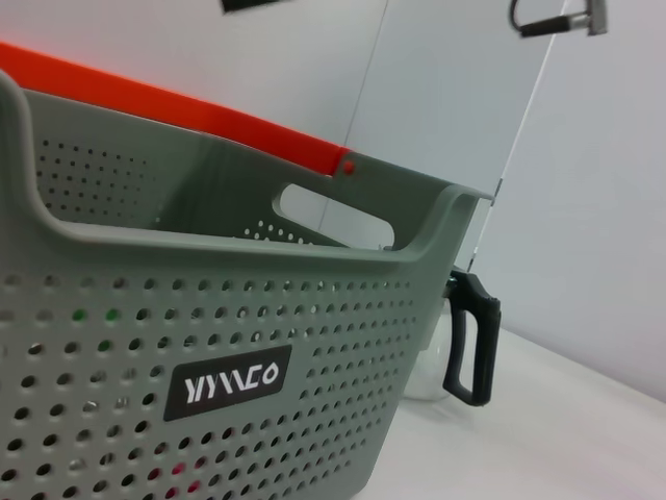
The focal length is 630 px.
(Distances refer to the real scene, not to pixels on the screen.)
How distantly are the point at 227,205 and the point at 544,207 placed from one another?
571 millimetres

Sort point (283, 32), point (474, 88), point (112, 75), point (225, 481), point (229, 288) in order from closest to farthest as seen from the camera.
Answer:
point (229, 288) → point (225, 481) → point (112, 75) → point (283, 32) → point (474, 88)

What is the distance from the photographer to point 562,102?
2.927ft

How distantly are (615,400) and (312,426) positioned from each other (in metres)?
0.583

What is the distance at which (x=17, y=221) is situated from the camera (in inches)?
6.32

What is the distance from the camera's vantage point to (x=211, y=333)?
22.4cm

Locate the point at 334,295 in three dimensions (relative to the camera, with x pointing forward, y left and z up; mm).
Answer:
(270, -3, -17)

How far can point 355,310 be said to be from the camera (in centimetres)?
28.8

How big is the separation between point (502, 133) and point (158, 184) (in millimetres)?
565

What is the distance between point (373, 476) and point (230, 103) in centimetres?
30.5

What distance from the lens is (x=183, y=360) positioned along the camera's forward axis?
0.218 metres

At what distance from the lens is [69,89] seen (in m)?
0.417

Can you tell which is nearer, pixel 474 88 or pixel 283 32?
pixel 283 32

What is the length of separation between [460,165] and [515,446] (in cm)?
40.9

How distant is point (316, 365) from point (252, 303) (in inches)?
2.36

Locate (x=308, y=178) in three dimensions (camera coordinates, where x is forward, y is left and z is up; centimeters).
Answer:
(46.0, 1.3, 5.5)

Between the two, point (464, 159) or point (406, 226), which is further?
point (464, 159)

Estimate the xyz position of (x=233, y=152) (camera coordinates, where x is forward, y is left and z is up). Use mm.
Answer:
(490, 72, 79)

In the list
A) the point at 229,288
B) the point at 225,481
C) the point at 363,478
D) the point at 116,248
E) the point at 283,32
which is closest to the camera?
the point at 116,248

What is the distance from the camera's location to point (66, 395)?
0.191 meters

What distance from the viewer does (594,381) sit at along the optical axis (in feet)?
2.643

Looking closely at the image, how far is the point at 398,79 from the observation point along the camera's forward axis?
665 millimetres

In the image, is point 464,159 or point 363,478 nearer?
point 363,478
